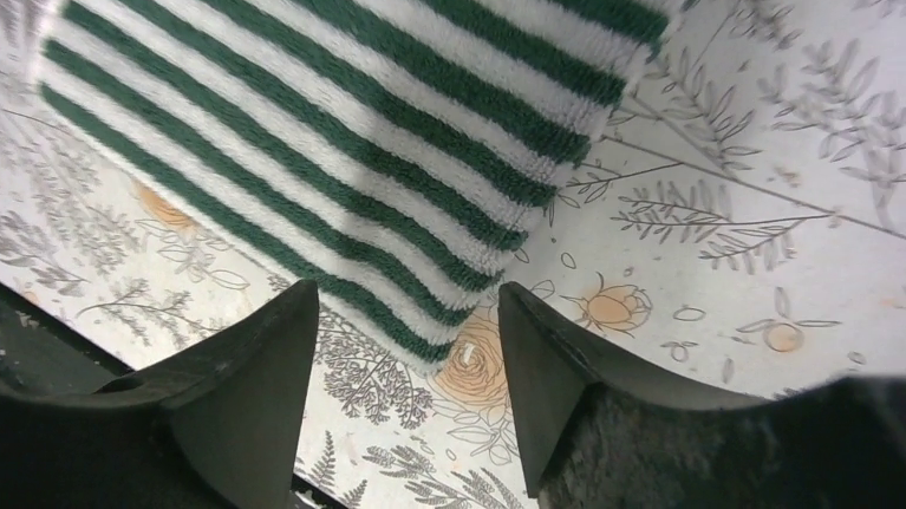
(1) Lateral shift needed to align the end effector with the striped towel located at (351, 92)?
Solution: Left by 17 millimetres
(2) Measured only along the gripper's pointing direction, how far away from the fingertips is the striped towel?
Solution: 49 millimetres
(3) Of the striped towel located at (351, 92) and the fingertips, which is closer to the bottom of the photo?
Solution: The fingertips
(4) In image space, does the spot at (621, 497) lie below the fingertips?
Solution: Yes
